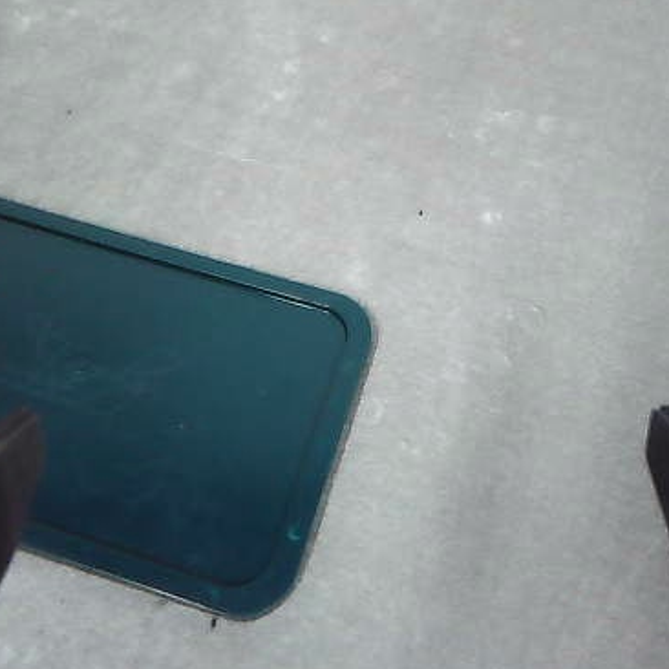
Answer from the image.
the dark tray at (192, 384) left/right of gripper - left
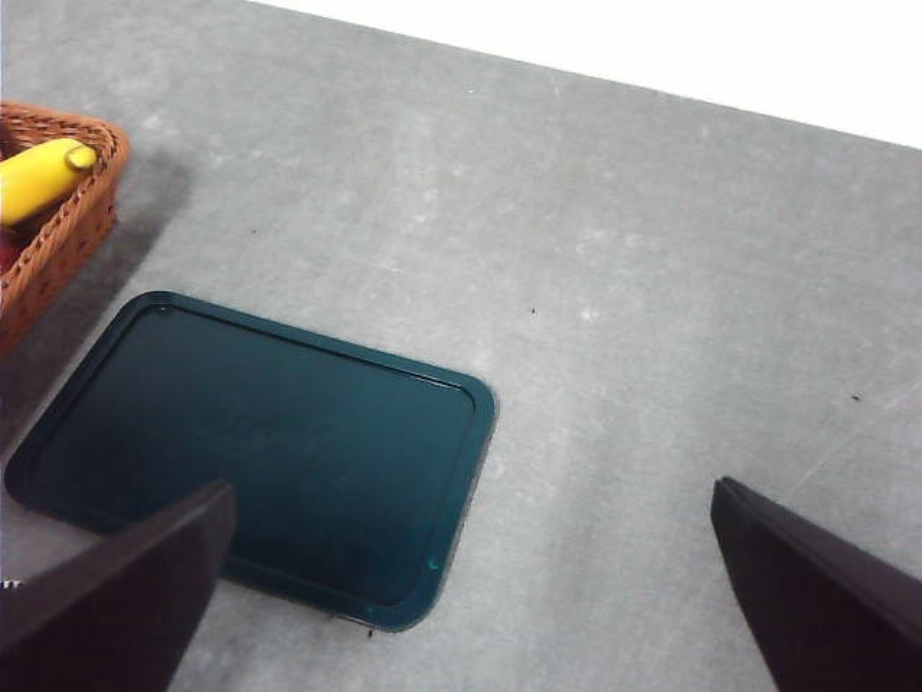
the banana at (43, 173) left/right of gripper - left
